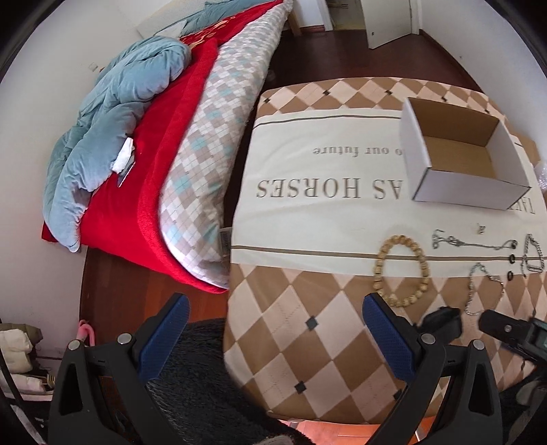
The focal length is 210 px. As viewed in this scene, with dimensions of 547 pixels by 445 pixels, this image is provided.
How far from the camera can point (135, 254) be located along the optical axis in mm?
416

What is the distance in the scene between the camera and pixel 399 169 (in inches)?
9.39

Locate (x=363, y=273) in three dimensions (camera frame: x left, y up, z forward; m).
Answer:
(-0.099, -0.046, 0.218)

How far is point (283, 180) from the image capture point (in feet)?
0.954

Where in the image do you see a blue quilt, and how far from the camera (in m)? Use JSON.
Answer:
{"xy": [112, 116], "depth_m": 0.394}

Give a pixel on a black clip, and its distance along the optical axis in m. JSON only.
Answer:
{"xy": [441, 320], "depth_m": 0.155}

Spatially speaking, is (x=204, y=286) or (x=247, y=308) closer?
(x=247, y=308)

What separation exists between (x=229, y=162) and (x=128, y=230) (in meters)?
0.247

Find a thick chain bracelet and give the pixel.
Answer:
(533, 253)

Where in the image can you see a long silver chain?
(459, 243)

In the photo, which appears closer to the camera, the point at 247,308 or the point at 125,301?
the point at 247,308

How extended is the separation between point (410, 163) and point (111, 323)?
158.5 centimetres

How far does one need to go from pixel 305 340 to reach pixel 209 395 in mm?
127

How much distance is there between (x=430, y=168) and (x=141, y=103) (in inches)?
29.50

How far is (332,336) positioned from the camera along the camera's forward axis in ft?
0.679

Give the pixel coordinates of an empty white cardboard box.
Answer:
(461,156)

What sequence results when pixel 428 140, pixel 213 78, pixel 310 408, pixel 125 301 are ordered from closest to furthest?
pixel 310 408 → pixel 428 140 → pixel 213 78 → pixel 125 301

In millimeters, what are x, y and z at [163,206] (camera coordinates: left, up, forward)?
(191, 44, 321)

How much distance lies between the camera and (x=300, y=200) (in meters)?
0.272

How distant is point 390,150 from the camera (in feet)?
0.821

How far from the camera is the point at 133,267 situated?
39.12 inches

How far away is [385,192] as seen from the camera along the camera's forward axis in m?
0.237

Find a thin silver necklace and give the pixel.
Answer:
[483,291]
